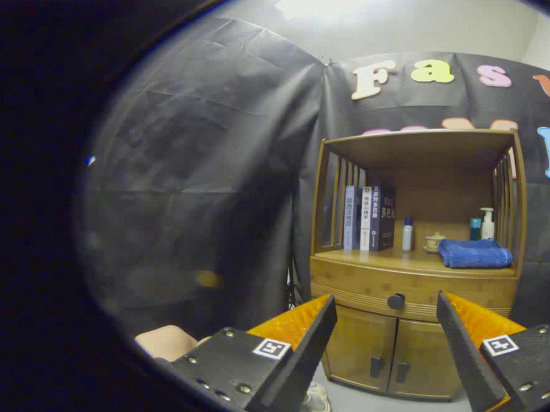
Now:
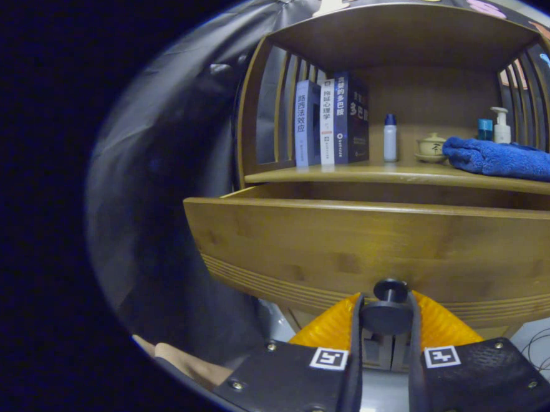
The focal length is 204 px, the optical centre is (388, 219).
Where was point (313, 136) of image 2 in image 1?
[356, 229]
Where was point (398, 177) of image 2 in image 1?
[401, 270]
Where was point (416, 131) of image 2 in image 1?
[427, 228]
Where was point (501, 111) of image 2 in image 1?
[487, 211]
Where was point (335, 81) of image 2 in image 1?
[372, 189]
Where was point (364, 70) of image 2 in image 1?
[393, 171]
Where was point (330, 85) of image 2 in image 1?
[369, 192]
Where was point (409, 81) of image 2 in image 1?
[425, 185]
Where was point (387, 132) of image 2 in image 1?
[405, 230]
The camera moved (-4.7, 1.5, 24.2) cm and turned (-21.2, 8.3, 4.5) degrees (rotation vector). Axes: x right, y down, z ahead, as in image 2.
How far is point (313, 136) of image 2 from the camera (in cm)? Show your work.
In image 1: (356, 229)
Lens distortion: too large to triangulate
Depth by eye ≈ 40.9 cm
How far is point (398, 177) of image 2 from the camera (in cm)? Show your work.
In image 1: (401, 270)
Lens distortion: too large to triangulate
Depth by eye ≈ 23.5 cm
